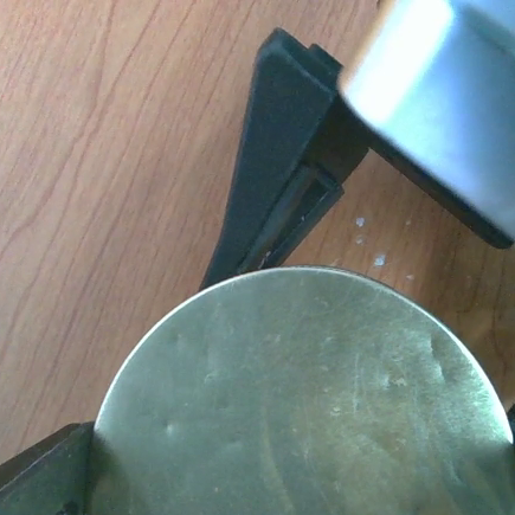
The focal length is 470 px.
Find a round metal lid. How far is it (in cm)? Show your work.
Location: (297, 419)
Edge pixels: (98, 417), (504, 417)
Span in the image = 504 − 98 = 406 px
Physical span ≈ 7.8 cm
Depth = focal length × physical span ÷ span in the image = 470 × 7.8 ÷ 406 = 9.0 cm
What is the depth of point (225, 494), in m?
0.09
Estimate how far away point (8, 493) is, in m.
0.07
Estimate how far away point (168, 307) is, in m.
0.16
